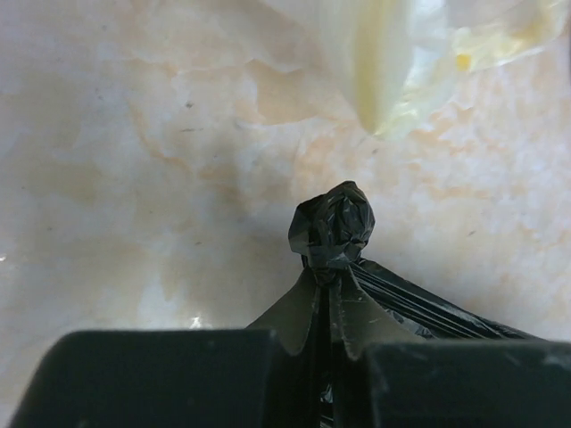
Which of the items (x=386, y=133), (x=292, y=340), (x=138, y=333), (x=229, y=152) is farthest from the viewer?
(x=229, y=152)

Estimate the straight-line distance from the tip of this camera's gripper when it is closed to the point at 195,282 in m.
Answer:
0.068

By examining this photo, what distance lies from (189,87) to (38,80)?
5.3 cm

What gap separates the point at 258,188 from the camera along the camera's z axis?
0.192 m

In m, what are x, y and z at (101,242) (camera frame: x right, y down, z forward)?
(-0.072, 0.012, 0.161)

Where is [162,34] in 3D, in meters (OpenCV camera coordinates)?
(-0.049, -0.073, 0.162)

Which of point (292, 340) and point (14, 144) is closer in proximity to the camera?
point (292, 340)

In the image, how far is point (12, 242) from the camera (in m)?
0.147

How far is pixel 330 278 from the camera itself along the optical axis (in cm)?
11.7

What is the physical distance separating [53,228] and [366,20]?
0.434ft

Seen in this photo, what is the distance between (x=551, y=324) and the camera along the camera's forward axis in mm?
383

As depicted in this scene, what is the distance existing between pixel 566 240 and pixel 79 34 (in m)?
0.447

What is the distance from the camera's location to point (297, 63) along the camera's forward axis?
193 mm

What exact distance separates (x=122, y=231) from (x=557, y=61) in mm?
378

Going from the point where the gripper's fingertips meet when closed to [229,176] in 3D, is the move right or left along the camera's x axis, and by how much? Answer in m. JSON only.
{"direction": "left", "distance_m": 0.042}

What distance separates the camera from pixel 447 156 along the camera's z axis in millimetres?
260

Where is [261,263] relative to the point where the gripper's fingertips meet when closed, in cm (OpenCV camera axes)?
(-2.8, 0.6, 5.0)

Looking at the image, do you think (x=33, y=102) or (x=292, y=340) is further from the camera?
(x=33, y=102)

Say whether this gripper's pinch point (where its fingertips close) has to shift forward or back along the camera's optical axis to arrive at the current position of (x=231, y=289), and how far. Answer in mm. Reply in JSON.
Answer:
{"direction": "forward", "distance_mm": 43}

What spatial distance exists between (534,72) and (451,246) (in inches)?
6.77

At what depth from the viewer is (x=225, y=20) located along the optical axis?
0.567 feet

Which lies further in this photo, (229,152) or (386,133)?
(229,152)

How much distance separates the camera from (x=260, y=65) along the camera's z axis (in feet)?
0.603

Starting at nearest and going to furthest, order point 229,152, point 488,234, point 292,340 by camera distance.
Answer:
point 292,340 < point 229,152 < point 488,234

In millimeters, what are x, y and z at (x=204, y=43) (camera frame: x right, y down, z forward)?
(-34, -73, 170)

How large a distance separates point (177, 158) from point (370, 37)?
9.8 cm

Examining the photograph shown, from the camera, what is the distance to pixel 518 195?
31.5 centimetres
